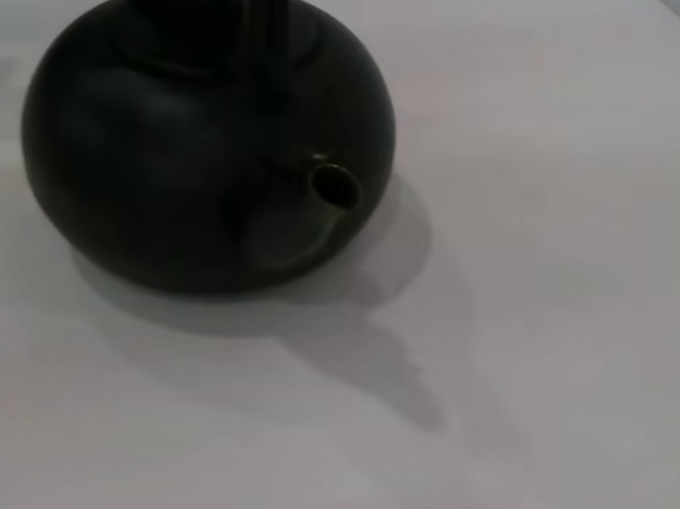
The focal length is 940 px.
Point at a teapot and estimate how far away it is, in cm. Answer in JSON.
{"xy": [201, 164], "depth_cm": 28.7}
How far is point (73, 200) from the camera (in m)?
0.302
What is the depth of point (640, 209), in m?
0.407
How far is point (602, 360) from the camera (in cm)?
32.9
